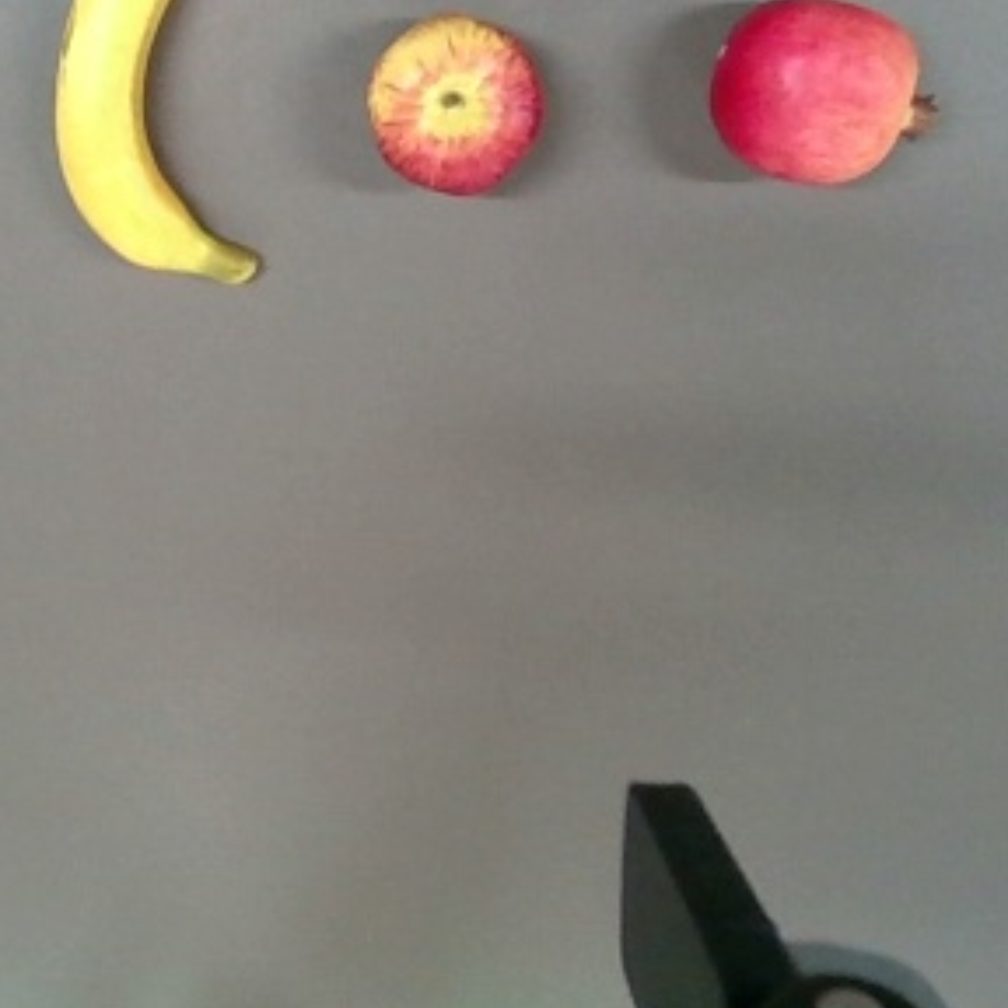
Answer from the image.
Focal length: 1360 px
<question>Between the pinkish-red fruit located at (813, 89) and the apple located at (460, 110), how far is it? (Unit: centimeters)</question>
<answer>13.5 cm</answer>
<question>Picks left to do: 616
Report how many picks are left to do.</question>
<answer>There are 616 picks left to do.</answer>
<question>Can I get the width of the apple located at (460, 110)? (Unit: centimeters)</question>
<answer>6.8 cm</answer>
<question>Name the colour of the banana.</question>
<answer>Yellow</answer>
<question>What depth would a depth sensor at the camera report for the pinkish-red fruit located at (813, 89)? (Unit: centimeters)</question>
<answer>51.6 cm</answer>
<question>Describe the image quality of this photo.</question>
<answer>The photo is slightly soft and grainy, but the objects are easy to make out.</answer>
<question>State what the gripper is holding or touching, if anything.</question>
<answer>Nothing</answer>
